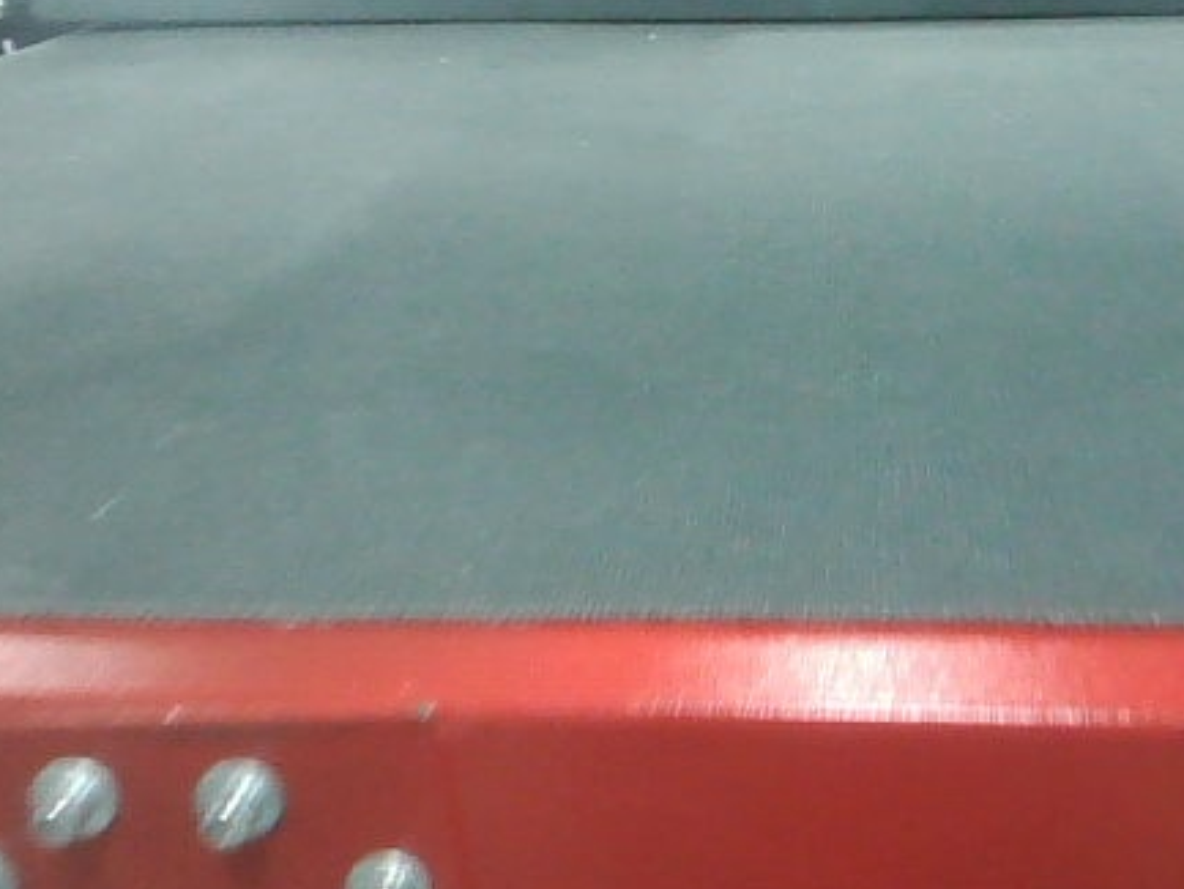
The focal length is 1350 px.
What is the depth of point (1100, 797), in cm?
30.6
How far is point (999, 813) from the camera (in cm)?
30.9
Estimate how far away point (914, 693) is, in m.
0.304
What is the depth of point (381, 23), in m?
1.176
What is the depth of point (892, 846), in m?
0.316
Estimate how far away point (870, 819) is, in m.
0.313
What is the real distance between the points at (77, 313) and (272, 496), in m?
0.202
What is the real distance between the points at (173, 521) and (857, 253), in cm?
32.2
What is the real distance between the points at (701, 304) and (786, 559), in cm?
20.7
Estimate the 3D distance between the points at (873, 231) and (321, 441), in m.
0.295
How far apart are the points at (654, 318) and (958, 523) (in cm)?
20.1
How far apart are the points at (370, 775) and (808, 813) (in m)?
0.102
